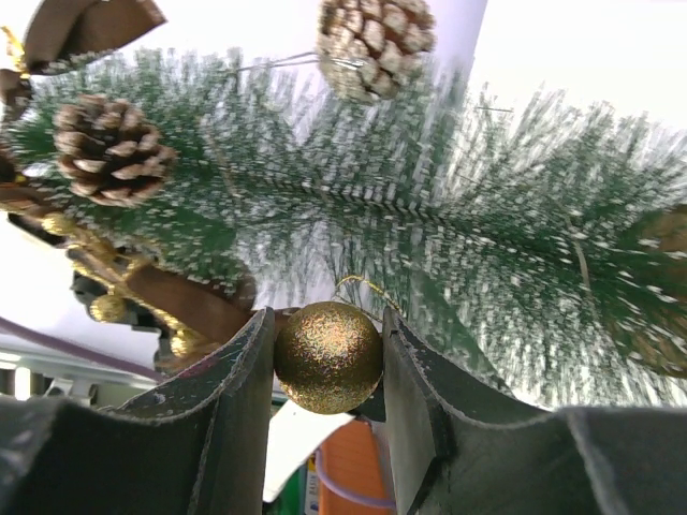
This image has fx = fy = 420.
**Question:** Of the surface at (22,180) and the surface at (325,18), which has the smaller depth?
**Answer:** The surface at (325,18) is closer to the camera.

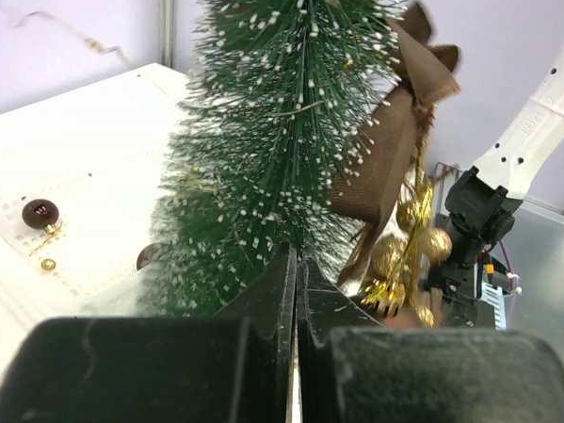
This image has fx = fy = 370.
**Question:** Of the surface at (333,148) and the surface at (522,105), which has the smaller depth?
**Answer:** The surface at (333,148) is closer to the camera.

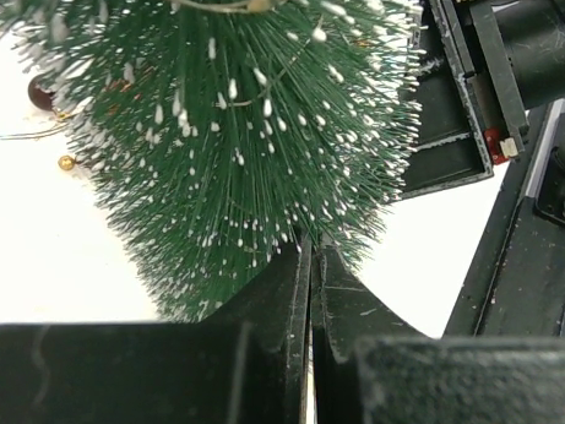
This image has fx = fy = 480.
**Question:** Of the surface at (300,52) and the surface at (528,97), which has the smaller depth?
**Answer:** The surface at (300,52) is closer to the camera.

